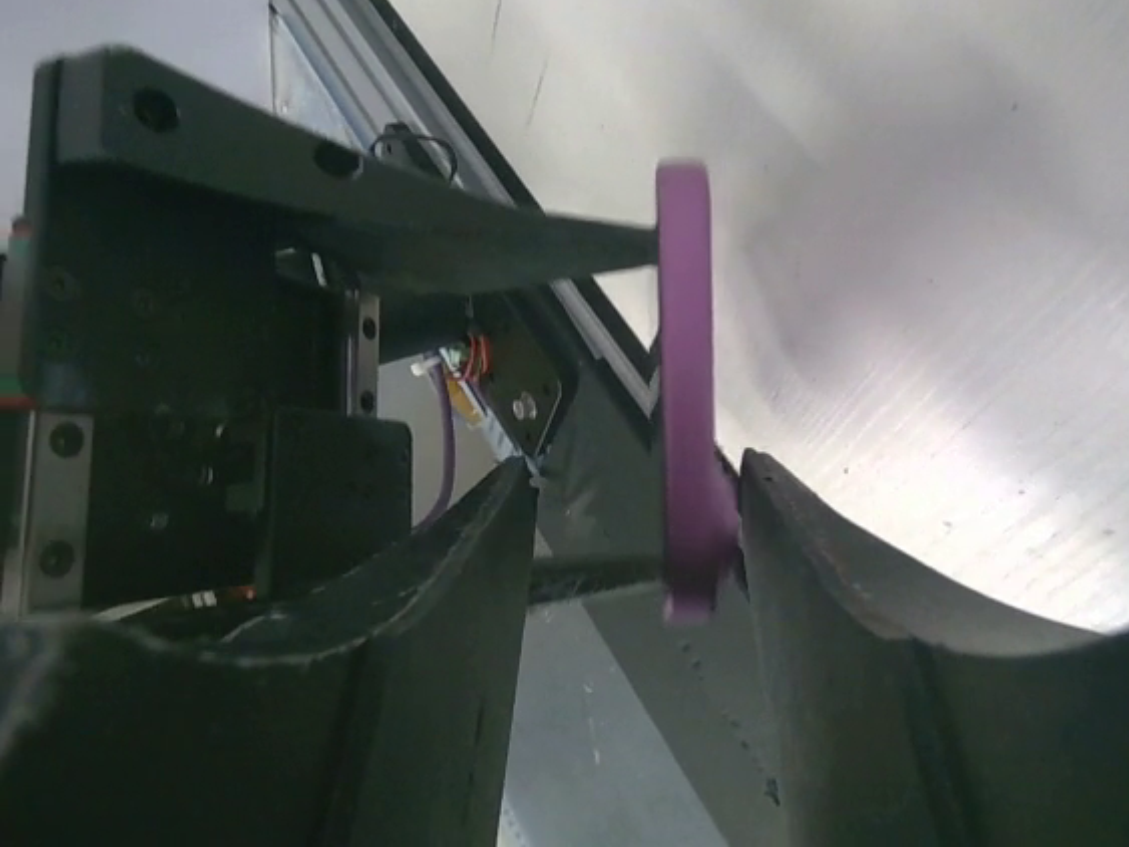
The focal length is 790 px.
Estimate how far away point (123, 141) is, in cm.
12.9
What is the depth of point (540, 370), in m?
0.375
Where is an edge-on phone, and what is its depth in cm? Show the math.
Location: (682, 366)
Edge pixels: (686, 161), (704, 614)
Apparent span = sqrt((704 - 686)**2 + (614 - 161)**2) = 453 px
True span ~ 7.0 cm
Depth = focal length * true span / apparent span = 790 * 7.0 / 453 = 12.2 cm
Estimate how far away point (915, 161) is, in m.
0.202
